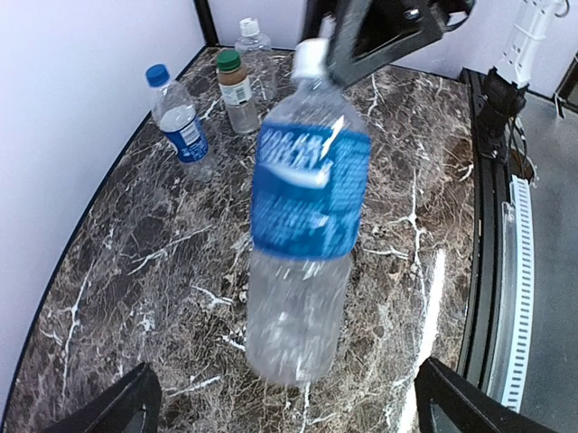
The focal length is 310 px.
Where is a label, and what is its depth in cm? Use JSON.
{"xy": [312, 169], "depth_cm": 13.8}
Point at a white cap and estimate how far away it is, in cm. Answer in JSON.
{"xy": [308, 60], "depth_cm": 14.0}
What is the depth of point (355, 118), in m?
0.144
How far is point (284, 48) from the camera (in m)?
0.804
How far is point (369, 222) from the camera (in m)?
0.475
